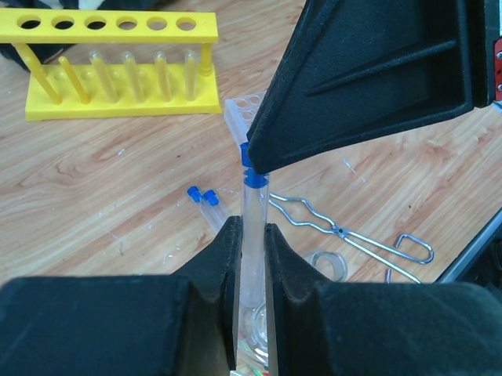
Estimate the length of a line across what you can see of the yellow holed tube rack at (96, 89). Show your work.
Physical span ≈ 20.6 cm
Opposite edges: (25, 64), (212, 56)
Span in pixels = √((212 - 25)² + (64 - 56)²) = 187 px
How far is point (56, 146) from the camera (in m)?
0.361
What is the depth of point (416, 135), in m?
0.448
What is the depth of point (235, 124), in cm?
37.1
